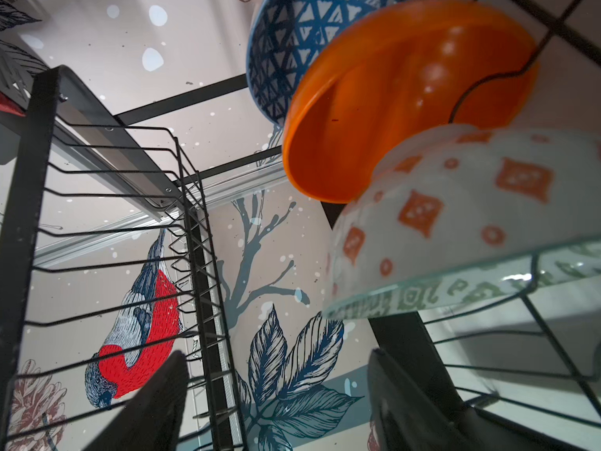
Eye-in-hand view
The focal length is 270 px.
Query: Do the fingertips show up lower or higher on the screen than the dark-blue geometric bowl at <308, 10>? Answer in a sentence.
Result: The fingertips are lower in the photo.
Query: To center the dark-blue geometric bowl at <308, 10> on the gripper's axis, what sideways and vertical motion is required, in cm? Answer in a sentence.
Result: The sideways and vertical offset from the gripper's axis to the dark-blue geometric bowl at <308, 10> is 2.4 cm to the right and 12.2 cm up.
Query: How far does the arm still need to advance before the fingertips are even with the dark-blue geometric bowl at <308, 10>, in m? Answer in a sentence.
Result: Ignoring sideways offset, the dark-blue geometric bowl at <308, 10> is ahead of the fingertips along the tool axis by 0.159 m.
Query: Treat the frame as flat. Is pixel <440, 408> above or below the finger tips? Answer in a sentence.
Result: In the frame, pixel <440, 408> is below the finger tips.
